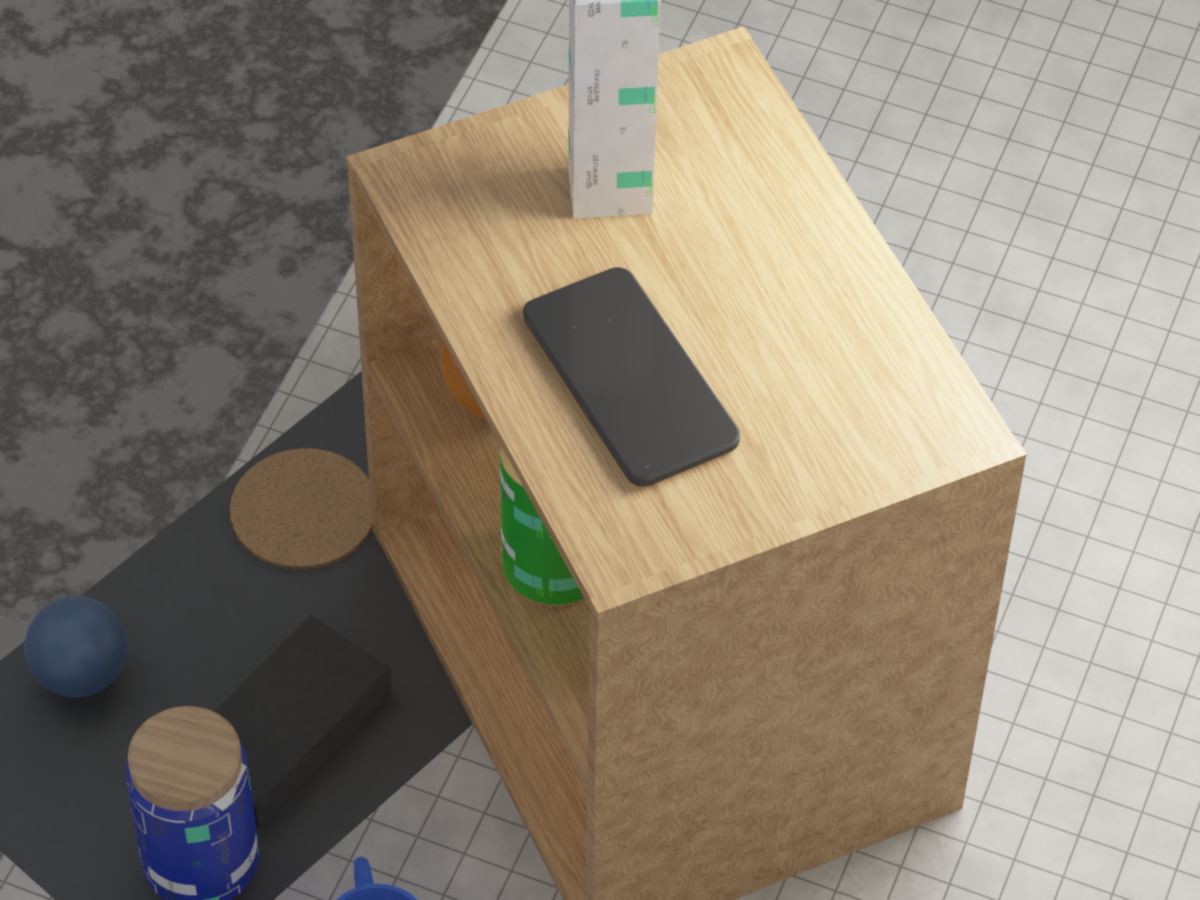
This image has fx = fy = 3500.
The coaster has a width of 0.10 m.
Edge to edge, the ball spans 0.07 m.
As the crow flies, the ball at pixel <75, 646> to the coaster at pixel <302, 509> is 0.21 m.
